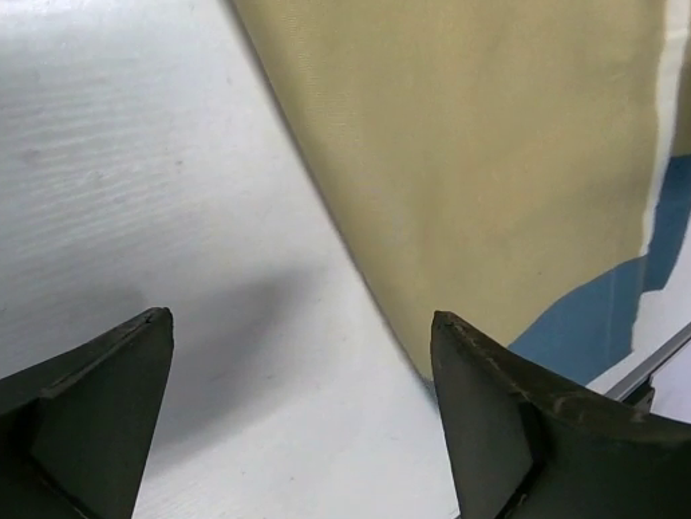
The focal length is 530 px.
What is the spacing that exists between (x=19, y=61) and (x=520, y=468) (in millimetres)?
138

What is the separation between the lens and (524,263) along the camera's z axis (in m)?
0.29

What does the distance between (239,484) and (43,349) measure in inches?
4.31

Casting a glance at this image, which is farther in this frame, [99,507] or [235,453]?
[235,453]

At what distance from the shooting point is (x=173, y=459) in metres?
0.19

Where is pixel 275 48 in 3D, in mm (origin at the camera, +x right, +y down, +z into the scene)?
(-22, -66, 164)

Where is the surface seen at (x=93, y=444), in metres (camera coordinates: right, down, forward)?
(-0.048, 0.035, 0.096)

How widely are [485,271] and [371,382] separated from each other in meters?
0.08

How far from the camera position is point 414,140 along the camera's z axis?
209 mm

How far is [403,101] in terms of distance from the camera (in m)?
0.20

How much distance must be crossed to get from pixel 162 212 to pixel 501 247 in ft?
0.60

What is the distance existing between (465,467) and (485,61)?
0.544 ft

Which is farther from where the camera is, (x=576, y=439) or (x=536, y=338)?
(x=536, y=338)

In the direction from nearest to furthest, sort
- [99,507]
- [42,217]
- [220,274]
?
[99,507] < [42,217] < [220,274]

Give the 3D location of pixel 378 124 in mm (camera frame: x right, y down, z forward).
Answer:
(12, -50, 196)

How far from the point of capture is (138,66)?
0.14m

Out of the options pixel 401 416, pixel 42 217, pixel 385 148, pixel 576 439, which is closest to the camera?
pixel 576 439

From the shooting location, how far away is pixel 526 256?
295 mm

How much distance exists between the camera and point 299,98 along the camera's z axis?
17.6 cm

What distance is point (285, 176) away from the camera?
0.18 m

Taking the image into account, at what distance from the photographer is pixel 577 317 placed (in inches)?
14.17

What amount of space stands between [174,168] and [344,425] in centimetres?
15.3

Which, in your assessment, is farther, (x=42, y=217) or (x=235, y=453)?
(x=235, y=453)
